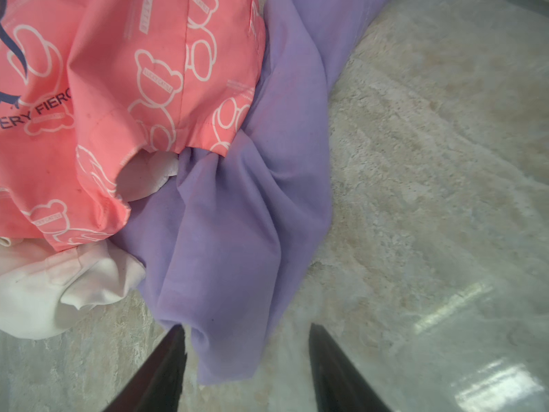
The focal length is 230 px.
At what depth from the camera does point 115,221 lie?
18.0 cm

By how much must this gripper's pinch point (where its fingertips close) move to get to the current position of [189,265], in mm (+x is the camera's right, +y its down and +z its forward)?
(-37, -18, 34)

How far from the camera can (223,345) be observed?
0.13 metres

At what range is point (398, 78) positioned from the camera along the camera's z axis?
0.590 feet

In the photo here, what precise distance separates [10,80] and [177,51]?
0.11 meters

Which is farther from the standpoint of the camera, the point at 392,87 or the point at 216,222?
the point at 392,87

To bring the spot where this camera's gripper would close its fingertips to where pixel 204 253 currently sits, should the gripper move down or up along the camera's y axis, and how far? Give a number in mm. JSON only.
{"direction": "up", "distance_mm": 24}

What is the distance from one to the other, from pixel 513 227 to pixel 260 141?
0.16 m

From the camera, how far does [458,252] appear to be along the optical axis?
151 mm

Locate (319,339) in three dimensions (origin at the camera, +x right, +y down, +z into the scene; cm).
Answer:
(1.6, 4.6, 8.6)

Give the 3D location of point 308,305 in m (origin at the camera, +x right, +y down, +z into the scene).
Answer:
(0.023, 0.069, 0.175)

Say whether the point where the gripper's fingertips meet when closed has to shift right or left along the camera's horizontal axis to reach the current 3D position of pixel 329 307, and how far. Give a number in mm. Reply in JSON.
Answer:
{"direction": "right", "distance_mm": 51}

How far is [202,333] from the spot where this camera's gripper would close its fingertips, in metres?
0.04

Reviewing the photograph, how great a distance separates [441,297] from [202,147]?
0.644ft

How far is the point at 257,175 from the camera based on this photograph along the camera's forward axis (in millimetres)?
168

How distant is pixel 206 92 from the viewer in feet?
0.54

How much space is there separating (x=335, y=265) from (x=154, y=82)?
0.17 metres

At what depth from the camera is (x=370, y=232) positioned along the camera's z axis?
0.17m

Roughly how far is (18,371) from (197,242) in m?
0.43

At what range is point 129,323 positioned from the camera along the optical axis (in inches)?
9.27

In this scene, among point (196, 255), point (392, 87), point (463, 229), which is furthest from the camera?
point (392, 87)

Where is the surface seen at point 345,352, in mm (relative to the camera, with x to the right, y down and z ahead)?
(46, 92, 161)

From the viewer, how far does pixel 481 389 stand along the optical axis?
0.14 m

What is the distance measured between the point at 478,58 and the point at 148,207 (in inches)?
10.54

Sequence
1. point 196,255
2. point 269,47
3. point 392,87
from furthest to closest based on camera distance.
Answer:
point 269,47 → point 392,87 → point 196,255

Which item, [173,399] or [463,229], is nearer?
[173,399]

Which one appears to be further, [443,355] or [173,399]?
[443,355]
